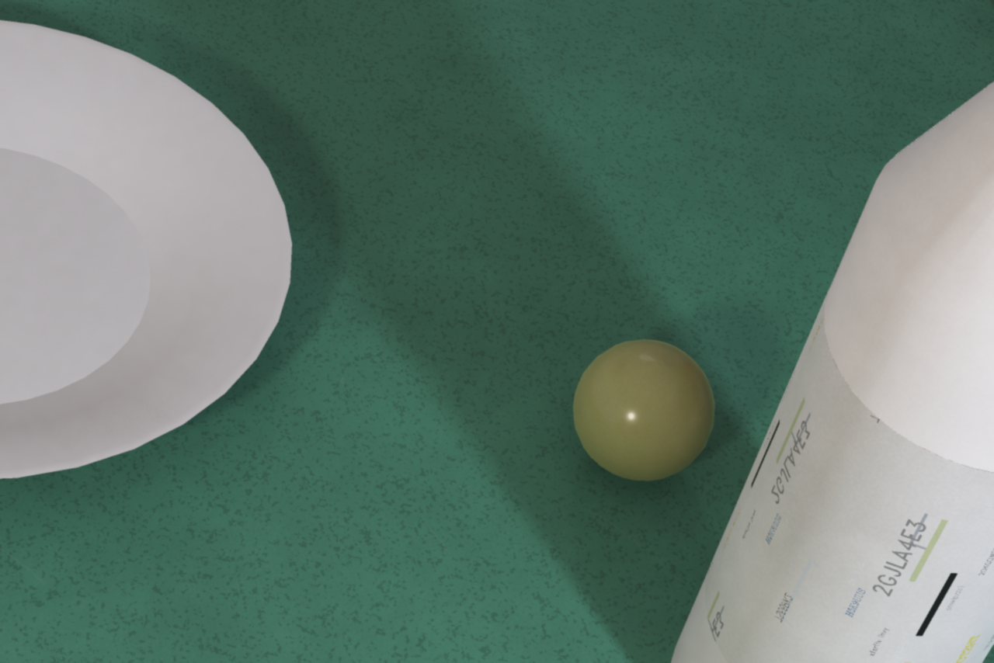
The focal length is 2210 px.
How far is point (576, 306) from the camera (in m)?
0.724
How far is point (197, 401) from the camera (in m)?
0.637
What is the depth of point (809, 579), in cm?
54.6
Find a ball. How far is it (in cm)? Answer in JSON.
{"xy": [644, 410], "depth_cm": 64.7}
